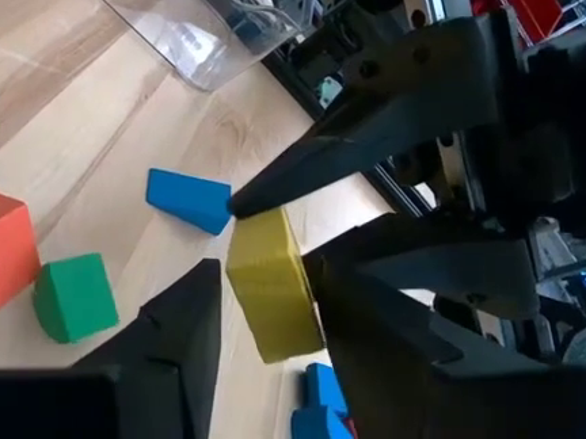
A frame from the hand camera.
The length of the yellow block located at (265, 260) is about 1.5 in.
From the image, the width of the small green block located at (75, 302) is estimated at 1.4 in.
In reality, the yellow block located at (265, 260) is 0.6 in wide.
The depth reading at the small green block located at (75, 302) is 8.1 in.
